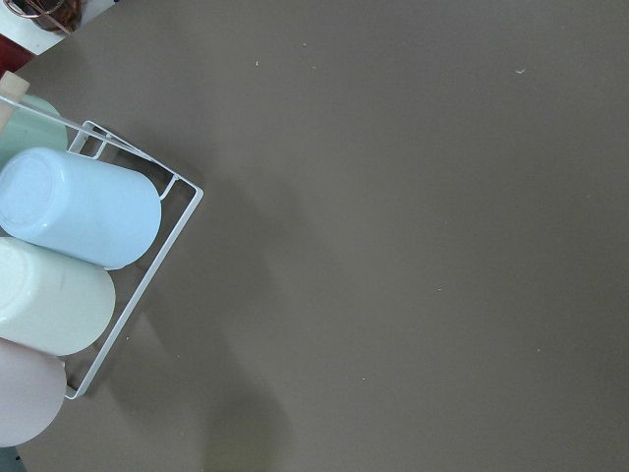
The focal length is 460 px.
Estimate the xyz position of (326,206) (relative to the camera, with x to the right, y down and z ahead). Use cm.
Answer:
(1.1, -2.8, 40.9)

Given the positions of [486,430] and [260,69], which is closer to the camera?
[486,430]

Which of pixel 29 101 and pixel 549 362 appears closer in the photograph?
pixel 29 101

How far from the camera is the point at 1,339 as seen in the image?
300mm

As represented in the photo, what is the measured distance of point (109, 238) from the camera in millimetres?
311

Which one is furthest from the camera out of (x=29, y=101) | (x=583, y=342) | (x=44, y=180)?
(x=583, y=342)

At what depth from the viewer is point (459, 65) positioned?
0.400m

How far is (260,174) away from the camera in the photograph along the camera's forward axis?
16.44 inches

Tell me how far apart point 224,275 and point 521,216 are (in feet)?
0.869

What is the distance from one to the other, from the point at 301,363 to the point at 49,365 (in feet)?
0.648

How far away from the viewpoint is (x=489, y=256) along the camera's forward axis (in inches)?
15.37

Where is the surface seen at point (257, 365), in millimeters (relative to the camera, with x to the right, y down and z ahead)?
(-51, 114, 410)

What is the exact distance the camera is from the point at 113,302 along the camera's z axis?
34.7 centimetres

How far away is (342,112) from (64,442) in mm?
402

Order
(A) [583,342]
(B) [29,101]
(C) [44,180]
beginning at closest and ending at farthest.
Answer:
(C) [44,180] < (B) [29,101] < (A) [583,342]

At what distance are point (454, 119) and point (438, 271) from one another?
5.26 inches

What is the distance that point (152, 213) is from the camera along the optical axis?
13.11 inches

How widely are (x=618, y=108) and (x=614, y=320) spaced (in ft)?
0.581

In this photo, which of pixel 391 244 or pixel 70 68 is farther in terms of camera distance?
pixel 70 68

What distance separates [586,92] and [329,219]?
9.56 inches

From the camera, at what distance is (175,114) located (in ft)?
1.410

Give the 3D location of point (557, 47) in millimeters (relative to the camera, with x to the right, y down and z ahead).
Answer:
(208, -164, 391)

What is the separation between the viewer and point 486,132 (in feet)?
1.296
